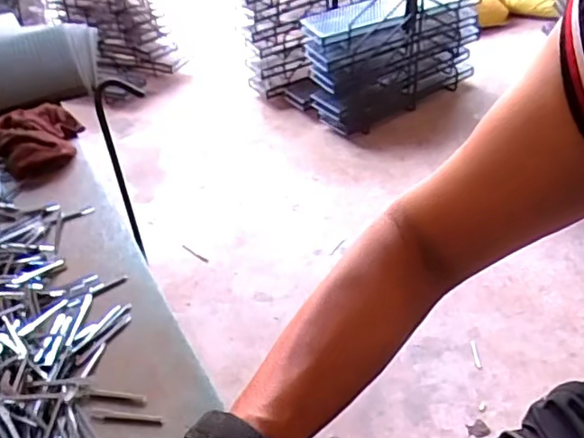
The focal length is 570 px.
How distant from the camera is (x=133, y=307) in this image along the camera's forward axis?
57.8 cm

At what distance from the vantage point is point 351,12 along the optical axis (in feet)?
6.292

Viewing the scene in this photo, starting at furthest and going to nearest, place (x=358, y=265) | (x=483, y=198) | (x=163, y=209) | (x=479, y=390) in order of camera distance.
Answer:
1. (x=163, y=209)
2. (x=479, y=390)
3. (x=358, y=265)
4. (x=483, y=198)

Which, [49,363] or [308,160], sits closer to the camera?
[49,363]

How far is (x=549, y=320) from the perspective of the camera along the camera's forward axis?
1.191 meters

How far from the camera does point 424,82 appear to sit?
6.024ft

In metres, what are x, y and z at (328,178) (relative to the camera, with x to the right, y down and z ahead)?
(0.105, -0.116, 1.647)

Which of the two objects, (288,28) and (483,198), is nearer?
(483,198)

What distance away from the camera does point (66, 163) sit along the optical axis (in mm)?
781

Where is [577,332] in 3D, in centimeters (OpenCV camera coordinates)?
(59.0, 23.4, 118.5)

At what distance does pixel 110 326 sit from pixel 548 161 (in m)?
0.434

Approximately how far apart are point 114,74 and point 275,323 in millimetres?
1253

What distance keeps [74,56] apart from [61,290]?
0.480 metres

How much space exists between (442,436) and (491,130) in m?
0.886

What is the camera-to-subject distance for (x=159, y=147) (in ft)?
5.901

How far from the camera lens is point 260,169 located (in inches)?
66.22

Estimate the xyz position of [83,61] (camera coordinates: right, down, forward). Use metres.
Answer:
(-0.343, -0.259, 0.932)

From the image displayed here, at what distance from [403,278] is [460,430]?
81.3cm

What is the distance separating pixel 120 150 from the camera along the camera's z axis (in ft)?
5.621

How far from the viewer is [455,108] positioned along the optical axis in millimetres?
1874

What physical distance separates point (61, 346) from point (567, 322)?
1033 mm

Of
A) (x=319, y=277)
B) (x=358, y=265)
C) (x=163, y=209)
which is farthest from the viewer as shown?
(x=163, y=209)

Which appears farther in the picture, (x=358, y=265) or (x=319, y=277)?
(x=319, y=277)
